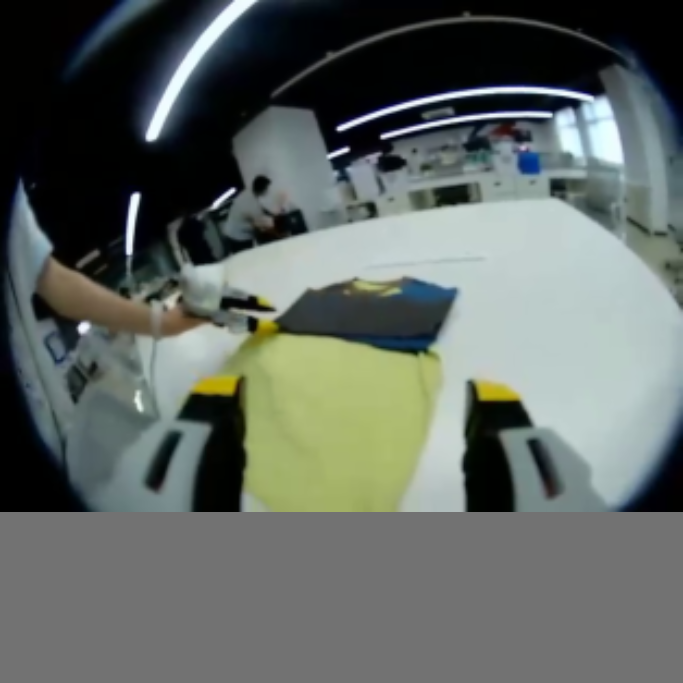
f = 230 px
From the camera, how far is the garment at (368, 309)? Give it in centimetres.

37.9 centimeters

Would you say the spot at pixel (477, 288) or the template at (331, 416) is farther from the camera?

The spot at pixel (477, 288)

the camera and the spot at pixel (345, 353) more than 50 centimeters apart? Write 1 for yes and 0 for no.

0

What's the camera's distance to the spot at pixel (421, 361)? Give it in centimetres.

23.9 centimeters

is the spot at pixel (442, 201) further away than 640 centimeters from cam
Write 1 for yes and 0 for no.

0

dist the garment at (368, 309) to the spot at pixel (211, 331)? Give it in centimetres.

42.8 centimeters

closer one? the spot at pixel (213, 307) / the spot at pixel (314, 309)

The spot at pixel (213, 307)

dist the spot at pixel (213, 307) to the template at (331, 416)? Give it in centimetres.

23.9 centimeters

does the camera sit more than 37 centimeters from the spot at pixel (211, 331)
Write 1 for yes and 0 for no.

1

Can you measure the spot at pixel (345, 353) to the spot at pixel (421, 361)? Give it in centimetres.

10.8 centimeters

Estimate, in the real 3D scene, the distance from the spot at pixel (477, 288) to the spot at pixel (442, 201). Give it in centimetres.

320.4 centimeters

